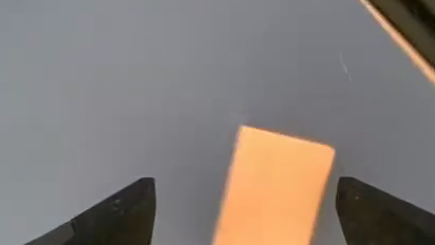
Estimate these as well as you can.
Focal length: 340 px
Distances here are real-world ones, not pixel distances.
distance from the point at [106, 103] to the point at [182, 125]?
32 mm.

Need depth of the point at [212, 116] from the camera.
137 mm.

Compute the norm of the vector from the point at [118, 238] to the point at [283, 161].
62 mm.

Work out which of the point at [67, 7] and the point at [118, 238] is closer to the camera.
The point at [118, 238].

Estimate depth: the point at [182, 125].
138 mm.

